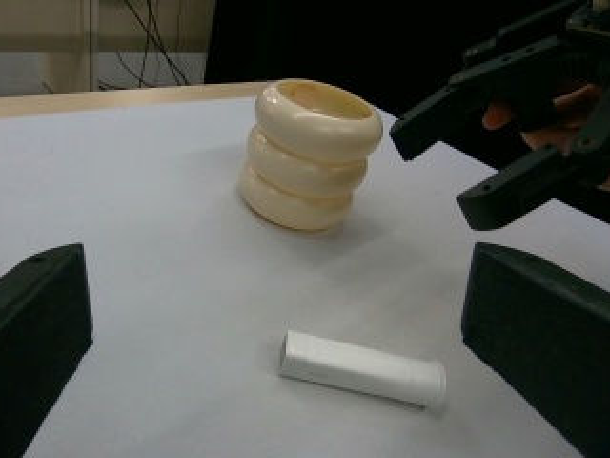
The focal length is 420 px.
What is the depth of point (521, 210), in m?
0.17
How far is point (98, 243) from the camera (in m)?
0.29
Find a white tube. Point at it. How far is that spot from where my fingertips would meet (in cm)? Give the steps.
Where the fingertips would meet: at (279, 256), depth ≈ 11.4 cm
White tube: at (345, 367), depth ≈ 22.6 cm
Ahead = object depth - fingertip depth = 22.6 - 11.4 = 11.2 cm
Right of the fingertips ≈ 4.6 cm
Down from the fingertips ≈ 6.8 cm
Distance = √(ahead² + right² + down²) = √(11.2² + 4.6² + 6.8²) = 13.9 cm
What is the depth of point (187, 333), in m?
0.25
